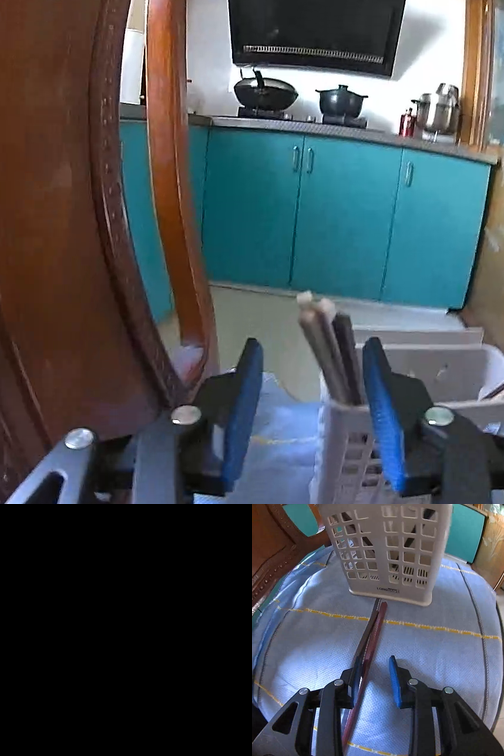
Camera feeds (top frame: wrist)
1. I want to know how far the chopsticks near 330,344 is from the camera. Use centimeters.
Estimated at 15.9 centimeters.
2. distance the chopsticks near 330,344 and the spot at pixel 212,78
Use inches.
I get 75.3 inches.
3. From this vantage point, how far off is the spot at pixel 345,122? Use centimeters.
Looks like 154.0 centimeters.
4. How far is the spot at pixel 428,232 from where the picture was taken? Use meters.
1.403 meters or so.
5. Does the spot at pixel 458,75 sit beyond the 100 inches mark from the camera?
no
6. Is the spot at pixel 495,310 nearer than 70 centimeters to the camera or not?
no
